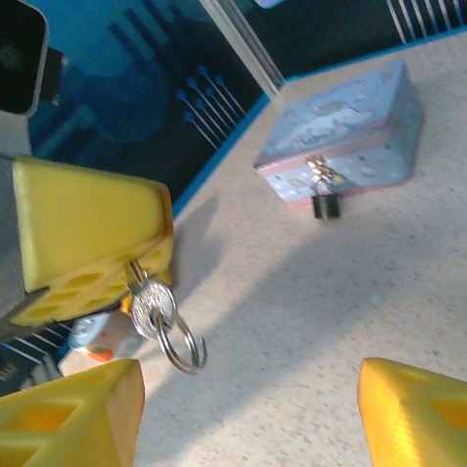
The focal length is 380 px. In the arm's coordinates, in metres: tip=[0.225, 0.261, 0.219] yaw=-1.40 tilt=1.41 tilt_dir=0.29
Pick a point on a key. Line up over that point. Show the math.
Key: pixel (152, 307)
Where the gripper would land: below the image
Gap right in the image ≈ -0.021 m
Gap up in the image ≈ 0.021 m
Image right, in the arm's axes = (cos(yaw), sin(yaw)) = (cos(-1.40), sin(-1.40)) = (0.170, -0.985)
Image up, in the arm's axes = (-sin(yaw), cos(yaw)) = (0.985, 0.170)
Move = gap right * image right + gap up * image up = -0.021 * (0.170, -0.985) + 0.021 * (0.985, 0.170) = (0.017, 0.024) m
Target = tip + move = (0.225, 0.261) + (0.017, 0.024) = (0.242, 0.285) m
Length of the move = sqrt(0.017^2 + 0.024^2) = 0.029 m
Lined up already (within 0.02 m)? 0.029 >= 0.02, so no
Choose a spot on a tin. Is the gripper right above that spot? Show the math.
Tin: pixel (350, 126)
Where the gripper would land: below the image
Gap right in the image ≈ 0.047 m
Gap up in the image ≈ 0.332 m
Image right, in the arm's axes = (cos(yaw), sin(yaw)) = (cos(-1.40), sin(-1.40)) = (0.170, -0.985)
Image up, in the arm's axes = (-sin(yaw), cos(yaw)) = (0.985, 0.170)
Move = gap right * image right + gap up * image up = 0.047 * (0.170, -0.985) + 0.332 * (0.985, 0.170) = (0.335, 0.010) m
Target = tip + move = (0.225, 0.261) + (0.335, 0.010) = (0.560, 0.271) m
Length of the move = sqrt(0.335^2 + 0.010^2) = 0.335 m
Lined up (within 0.02 m)? 0.335 >= 0.02, so no
